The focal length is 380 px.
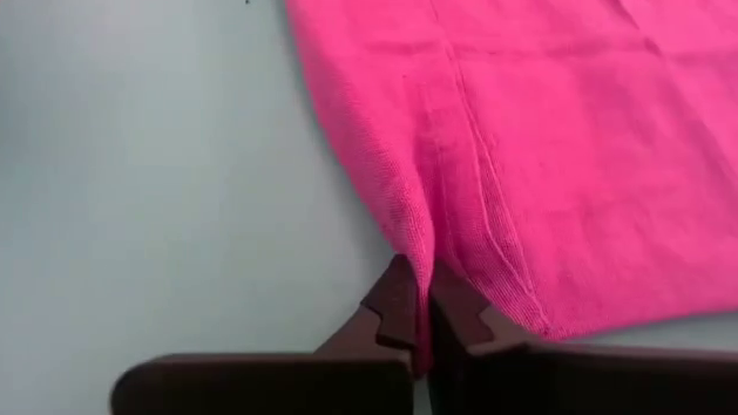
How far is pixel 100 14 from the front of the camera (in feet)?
0.430

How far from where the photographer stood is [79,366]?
9.5 cm

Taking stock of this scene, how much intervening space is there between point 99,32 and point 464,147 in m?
0.130

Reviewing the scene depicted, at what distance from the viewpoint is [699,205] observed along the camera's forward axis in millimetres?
132

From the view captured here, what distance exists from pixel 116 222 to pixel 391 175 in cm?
8.0

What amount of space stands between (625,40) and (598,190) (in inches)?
2.76

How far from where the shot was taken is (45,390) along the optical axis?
93 millimetres

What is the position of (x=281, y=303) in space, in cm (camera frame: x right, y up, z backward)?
(-2.4, -2.6, -10.4)

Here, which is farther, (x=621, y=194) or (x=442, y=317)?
(x=621, y=194)

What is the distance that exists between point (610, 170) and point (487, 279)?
0.065 m

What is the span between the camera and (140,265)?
10.4 cm

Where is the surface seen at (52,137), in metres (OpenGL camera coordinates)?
(-0.094, 0.021, -0.113)

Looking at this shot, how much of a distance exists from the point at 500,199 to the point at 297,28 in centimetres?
9.4

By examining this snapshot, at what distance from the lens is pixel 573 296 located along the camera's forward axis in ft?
0.386

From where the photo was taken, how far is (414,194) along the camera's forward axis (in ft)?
0.383

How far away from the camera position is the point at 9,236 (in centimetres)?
10.3

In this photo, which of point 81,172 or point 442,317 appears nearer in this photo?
point 442,317

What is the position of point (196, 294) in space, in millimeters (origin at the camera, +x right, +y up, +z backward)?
(-46, -24, -102)

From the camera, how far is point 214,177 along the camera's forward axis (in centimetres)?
11.5

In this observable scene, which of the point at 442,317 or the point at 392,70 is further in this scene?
the point at 392,70

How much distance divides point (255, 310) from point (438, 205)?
0.209 feet
